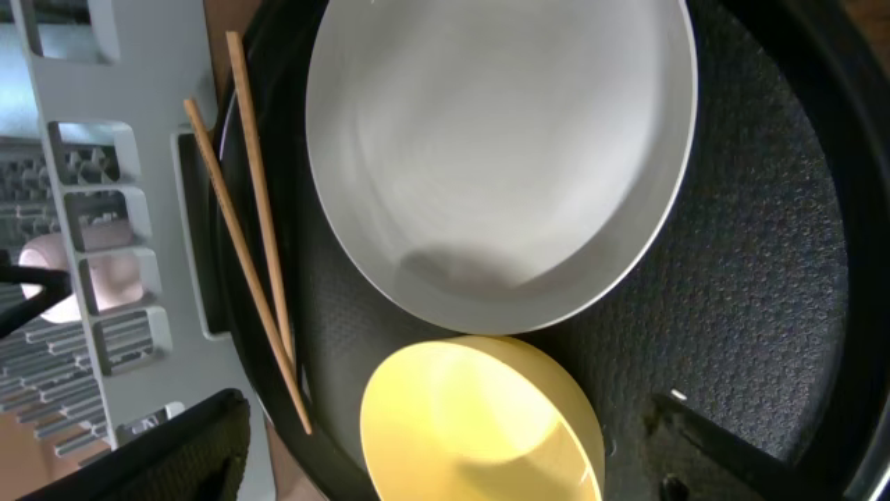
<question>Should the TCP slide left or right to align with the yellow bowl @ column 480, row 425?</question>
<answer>Right, judging by the image.</answer>
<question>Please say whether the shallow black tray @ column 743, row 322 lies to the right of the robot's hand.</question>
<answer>Yes.</answer>
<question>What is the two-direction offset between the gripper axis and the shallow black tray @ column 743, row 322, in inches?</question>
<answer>It's 4.4 in to the right and 0.9 in down.</answer>
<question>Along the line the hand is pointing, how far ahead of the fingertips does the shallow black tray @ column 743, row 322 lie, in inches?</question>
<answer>2.7 in or so.</answer>
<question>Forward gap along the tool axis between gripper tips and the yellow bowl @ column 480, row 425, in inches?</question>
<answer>4.2 in along the approach axis.</answer>
